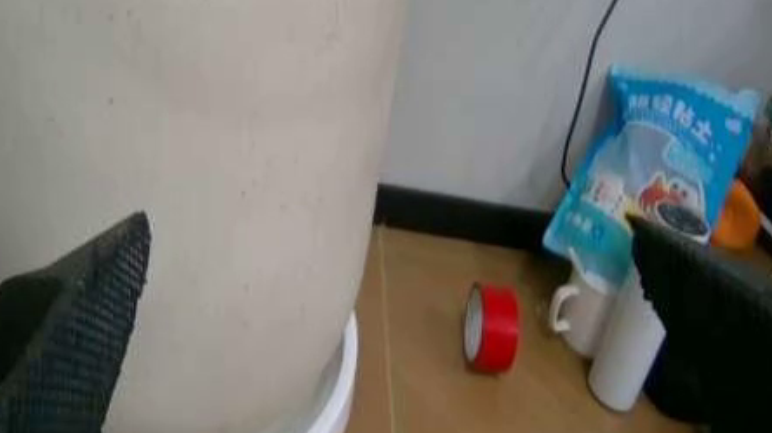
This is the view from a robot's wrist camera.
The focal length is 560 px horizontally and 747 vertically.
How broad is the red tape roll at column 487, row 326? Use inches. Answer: 3.0 inches
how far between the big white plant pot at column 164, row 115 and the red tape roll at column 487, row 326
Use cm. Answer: roughly 54.7 centimetres
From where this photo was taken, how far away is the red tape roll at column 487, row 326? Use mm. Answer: Its depth is about 754 millimetres.
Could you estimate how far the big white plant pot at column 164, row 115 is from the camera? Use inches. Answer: I'd say 12.9 inches.
